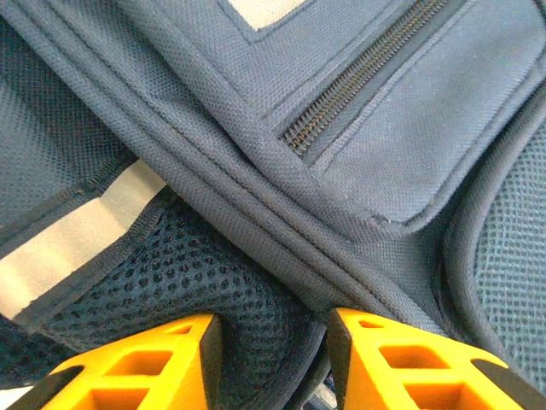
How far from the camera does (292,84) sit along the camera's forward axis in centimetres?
8.4

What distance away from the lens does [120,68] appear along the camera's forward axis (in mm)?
75

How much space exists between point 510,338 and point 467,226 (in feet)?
0.111

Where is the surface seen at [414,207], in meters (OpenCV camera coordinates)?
(0.038, 0.001, 0.087)

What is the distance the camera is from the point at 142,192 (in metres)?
0.088

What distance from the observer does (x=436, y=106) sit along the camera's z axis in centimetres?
10.1

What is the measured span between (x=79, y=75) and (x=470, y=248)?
114mm

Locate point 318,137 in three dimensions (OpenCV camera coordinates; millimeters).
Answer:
(12, -16, 84)

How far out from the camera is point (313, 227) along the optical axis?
8.4cm

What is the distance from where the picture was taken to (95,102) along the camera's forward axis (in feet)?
0.247

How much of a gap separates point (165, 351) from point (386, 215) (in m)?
0.061

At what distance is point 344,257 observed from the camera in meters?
0.085

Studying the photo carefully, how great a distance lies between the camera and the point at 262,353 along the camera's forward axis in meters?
0.089

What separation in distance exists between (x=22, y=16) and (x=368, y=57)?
3.38 inches

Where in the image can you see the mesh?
(212, 273)
